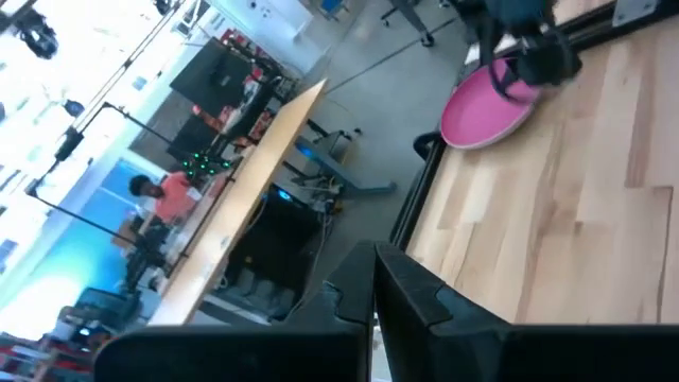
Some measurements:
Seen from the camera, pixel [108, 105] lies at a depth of 2.73 m.
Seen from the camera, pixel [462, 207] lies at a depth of 0.58 m.
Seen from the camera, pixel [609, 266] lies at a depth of 0.37 m.
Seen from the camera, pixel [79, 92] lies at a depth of 3.89 m.
